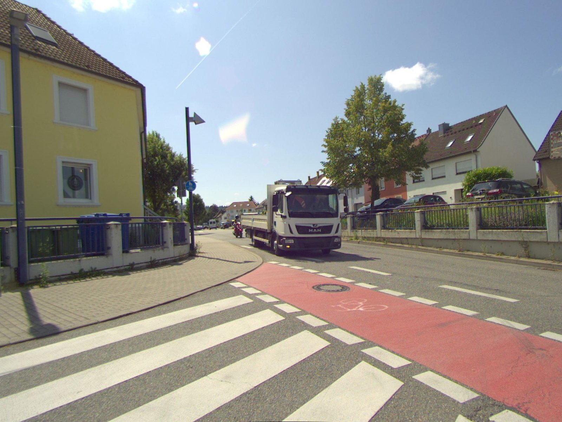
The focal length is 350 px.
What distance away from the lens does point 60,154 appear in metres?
13.5

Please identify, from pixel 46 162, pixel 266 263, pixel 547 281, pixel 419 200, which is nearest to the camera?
pixel 547 281

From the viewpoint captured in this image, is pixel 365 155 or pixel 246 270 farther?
pixel 365 155

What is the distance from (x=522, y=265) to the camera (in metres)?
9.98

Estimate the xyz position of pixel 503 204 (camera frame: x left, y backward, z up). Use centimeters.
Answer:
(-844, -1288, 23)

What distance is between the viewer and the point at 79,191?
14.3 m

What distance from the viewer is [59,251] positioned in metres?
8.44

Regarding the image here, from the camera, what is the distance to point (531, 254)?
1084 centimetres

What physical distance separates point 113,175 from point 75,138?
2.01m

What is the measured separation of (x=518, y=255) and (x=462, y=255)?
171 centimetres

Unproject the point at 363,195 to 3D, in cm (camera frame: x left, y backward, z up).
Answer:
(-1388, -5764, 243)

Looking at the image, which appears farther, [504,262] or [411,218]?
[411,218]

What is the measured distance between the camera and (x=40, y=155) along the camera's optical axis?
13.0 meters

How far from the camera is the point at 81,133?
560 inches

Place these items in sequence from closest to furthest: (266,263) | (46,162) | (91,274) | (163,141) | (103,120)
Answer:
(91,274), (266,263), (46,162), (103,120), (163,141)

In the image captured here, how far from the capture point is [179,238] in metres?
13.0

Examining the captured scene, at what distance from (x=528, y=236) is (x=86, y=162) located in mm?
16549

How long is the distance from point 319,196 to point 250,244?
4.59 m

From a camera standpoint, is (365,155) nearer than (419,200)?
No

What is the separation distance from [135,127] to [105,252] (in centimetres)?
1111

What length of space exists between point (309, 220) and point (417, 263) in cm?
405

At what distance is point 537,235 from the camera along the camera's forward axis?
10.6 metres

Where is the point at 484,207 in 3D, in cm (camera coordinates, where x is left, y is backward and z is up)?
(-774, -1295, 12)
